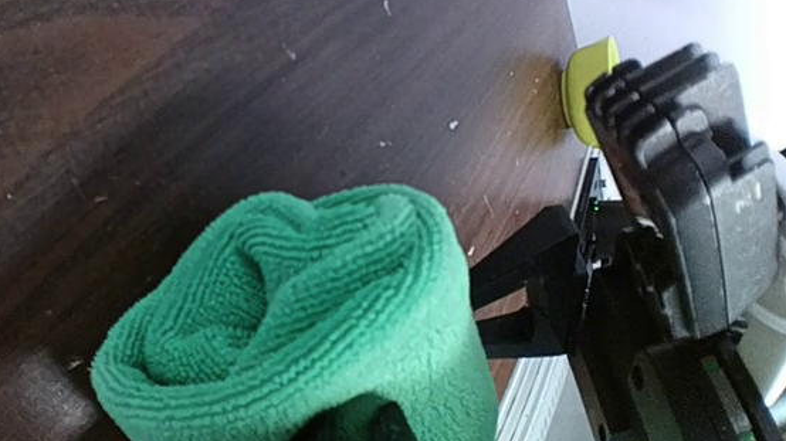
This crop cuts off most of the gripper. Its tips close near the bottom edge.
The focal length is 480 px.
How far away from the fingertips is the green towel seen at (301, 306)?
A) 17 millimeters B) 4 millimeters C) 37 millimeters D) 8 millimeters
C

